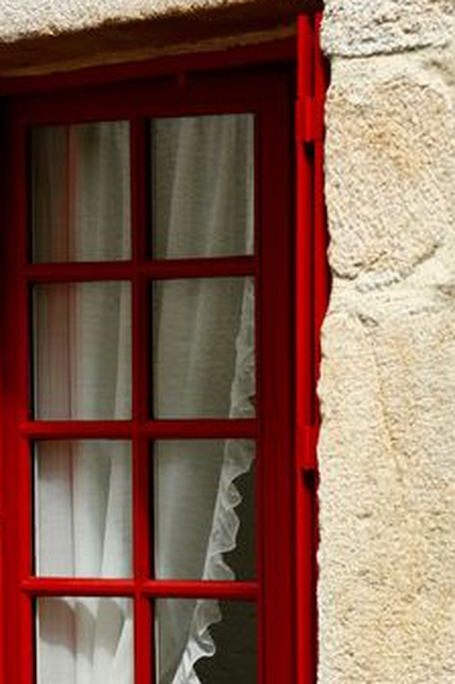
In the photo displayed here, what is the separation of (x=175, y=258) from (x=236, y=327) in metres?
0.17

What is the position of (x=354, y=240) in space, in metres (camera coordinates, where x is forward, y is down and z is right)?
(3.19, -0.16, 0.20)

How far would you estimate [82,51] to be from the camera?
12.0 feet

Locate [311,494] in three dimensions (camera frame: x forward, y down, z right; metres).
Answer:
(3.30, 0.24, 0.14)

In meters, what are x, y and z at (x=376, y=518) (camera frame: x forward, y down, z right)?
(3.16, 0.27, 0.23)

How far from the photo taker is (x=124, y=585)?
371cm

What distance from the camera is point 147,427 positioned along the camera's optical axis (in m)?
3.70

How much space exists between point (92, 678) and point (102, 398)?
1.71ft

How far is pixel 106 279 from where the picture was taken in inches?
148

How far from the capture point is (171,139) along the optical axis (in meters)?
3.72

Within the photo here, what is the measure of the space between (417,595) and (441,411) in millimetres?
285

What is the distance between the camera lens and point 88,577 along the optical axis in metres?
3.78

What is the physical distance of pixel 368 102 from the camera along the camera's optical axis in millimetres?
3196

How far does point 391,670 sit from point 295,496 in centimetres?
39

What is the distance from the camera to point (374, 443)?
10.4 ft

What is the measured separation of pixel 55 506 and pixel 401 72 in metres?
1.14

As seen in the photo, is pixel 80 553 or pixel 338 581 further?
pixel 80 553

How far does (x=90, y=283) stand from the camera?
3803mm

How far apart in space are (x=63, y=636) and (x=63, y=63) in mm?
1058
